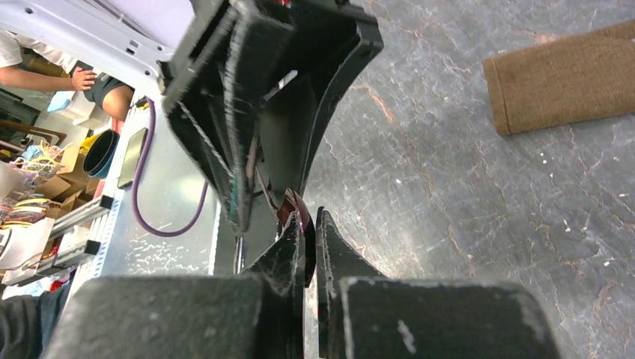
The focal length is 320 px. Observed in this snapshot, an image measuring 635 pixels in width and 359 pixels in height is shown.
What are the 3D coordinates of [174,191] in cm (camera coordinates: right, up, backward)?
(-26.7, -2.0, -61.1)

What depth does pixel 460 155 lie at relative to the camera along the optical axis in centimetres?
32.3

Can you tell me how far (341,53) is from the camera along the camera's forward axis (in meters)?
0.162

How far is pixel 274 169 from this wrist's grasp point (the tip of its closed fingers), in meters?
0.071

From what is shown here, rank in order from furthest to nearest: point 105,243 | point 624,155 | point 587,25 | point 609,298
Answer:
point 105,243 > point 587,25 > point 624,155 > point 609,298

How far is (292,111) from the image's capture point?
191mm

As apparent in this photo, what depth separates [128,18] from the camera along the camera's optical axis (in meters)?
0.620

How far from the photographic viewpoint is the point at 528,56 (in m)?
0.295

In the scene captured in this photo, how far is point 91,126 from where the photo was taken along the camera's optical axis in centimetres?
356.6

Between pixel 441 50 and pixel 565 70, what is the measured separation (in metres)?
0.143

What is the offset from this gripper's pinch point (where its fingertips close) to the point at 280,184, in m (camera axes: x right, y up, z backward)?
(-0.021, 0.014, -0.059)

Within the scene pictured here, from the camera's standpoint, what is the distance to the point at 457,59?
1.207ft

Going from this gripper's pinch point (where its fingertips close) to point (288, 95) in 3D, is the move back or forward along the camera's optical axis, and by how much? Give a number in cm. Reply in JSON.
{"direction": "forward", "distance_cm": 4.1}

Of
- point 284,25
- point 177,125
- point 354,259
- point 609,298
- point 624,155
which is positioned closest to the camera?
point 354,259

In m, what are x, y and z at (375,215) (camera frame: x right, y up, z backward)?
(0.065, -0.037, -0.352)

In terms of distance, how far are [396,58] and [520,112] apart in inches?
7.43

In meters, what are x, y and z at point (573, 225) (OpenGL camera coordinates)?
(0.200, -0.035, -0.249)

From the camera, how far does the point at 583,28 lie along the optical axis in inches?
11.87

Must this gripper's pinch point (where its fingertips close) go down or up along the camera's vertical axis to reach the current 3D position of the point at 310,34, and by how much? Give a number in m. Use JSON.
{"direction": "up", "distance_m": 0.086}

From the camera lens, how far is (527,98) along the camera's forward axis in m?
0.281

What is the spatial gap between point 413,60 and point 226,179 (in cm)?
31.9

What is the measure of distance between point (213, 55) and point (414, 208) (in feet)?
0.823

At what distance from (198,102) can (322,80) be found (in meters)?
0.066

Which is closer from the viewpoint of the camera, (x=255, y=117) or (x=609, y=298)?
(x=255, y=117)

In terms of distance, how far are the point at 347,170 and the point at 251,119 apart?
256 mm
